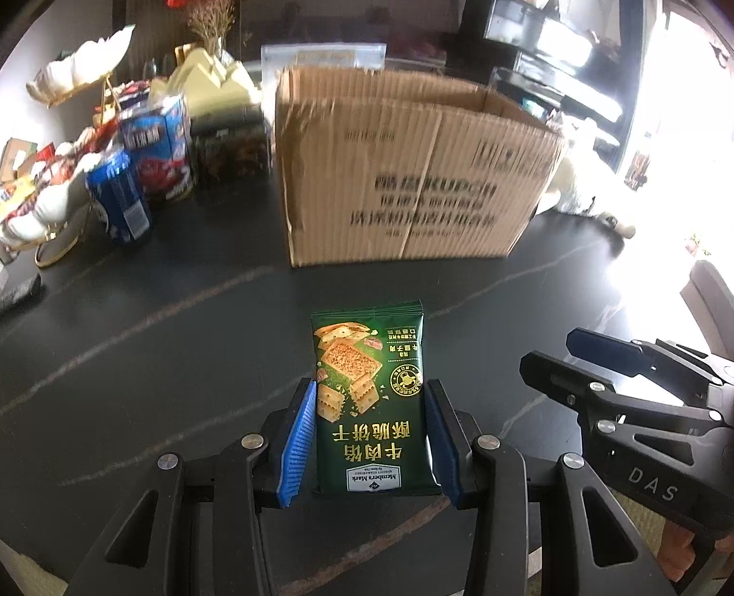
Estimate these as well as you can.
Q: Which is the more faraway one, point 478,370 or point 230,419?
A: Point 478,370.
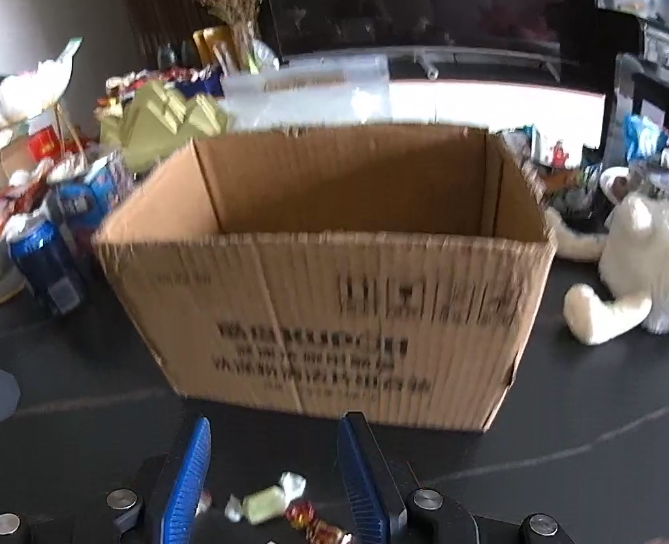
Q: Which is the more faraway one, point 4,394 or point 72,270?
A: Point 72,270.
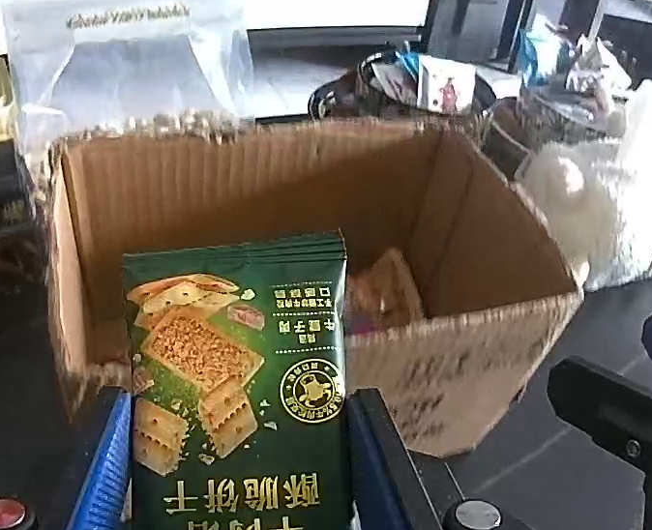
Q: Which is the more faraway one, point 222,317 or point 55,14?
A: Point 55,14.
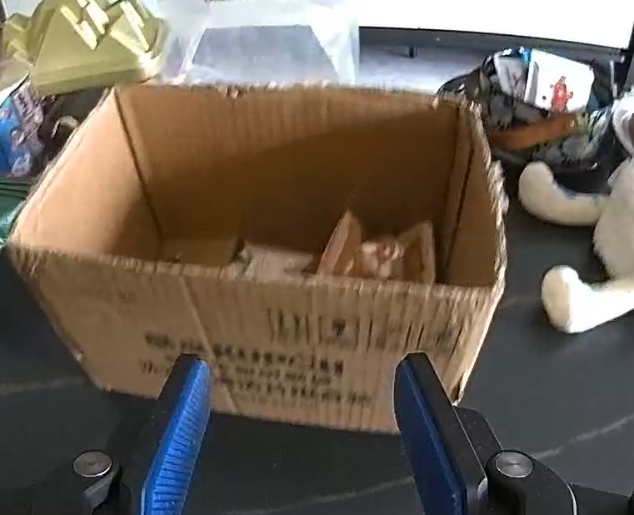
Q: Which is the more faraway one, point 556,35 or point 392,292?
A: Point 556,35.
